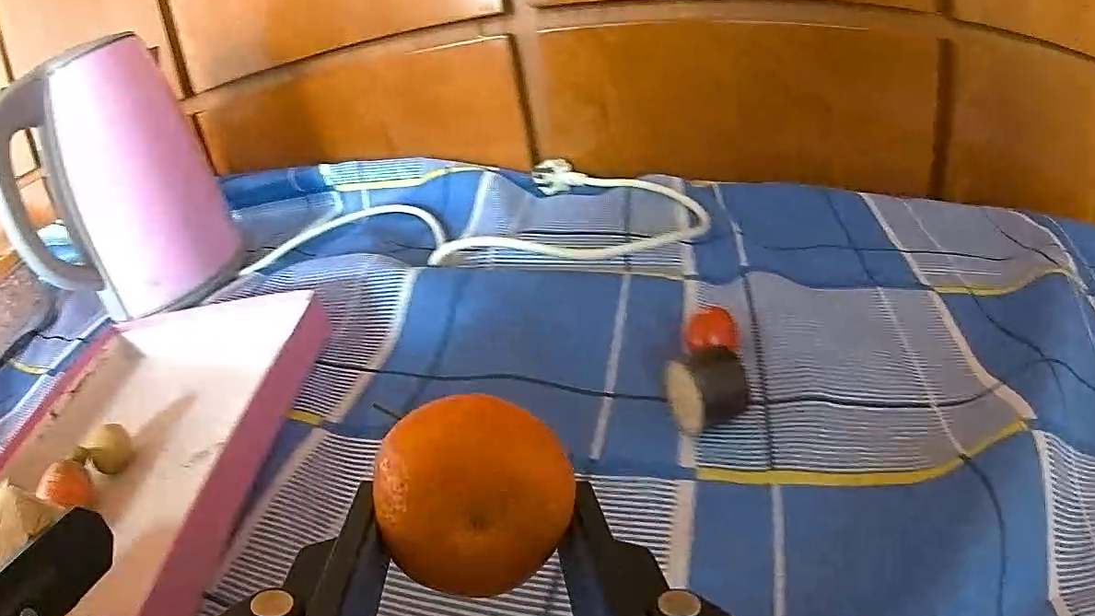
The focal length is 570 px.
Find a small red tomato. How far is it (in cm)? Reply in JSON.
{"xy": [713, 327], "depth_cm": 26.1}
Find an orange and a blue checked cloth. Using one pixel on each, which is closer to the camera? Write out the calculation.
Orange: at (472, 481), depth ~ 9.7 cm
Blue checked cloth: at (948, 410), depth ~ 20.2 cm
Compare the depths: 9.7 < 20.2
Closer: orange
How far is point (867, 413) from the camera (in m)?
0.217
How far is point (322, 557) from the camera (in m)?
0.091
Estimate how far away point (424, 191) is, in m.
0.508
